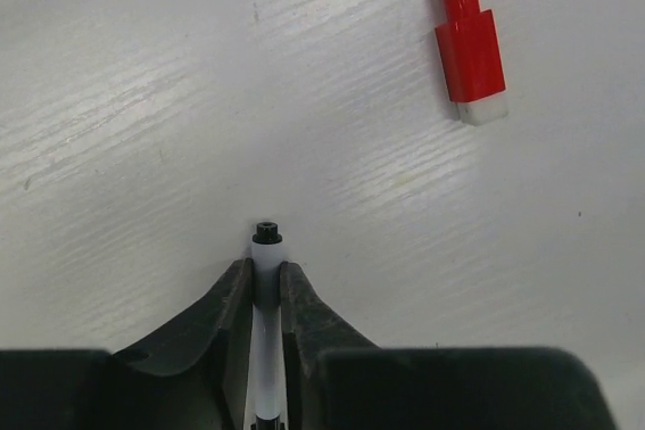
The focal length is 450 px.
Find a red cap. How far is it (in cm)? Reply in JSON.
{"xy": [466, 39], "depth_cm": 12.5}
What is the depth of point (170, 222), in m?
0.144
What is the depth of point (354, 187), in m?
0.145
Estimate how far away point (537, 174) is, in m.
0.149
